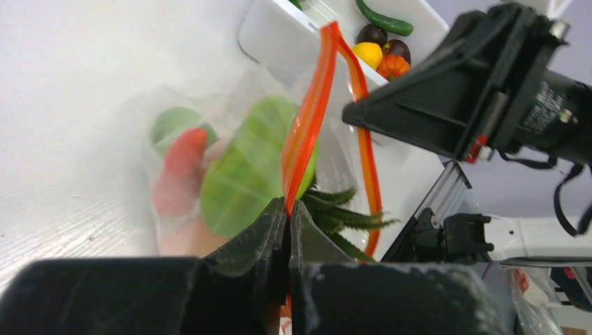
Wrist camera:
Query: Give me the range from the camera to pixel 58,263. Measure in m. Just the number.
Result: 0.034
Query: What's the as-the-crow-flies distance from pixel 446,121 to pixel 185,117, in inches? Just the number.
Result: 13.0
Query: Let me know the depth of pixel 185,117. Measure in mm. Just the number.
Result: 411
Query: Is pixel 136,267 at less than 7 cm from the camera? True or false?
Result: true
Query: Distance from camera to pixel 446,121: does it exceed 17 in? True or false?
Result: false
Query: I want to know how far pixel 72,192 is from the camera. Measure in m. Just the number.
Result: 0.326
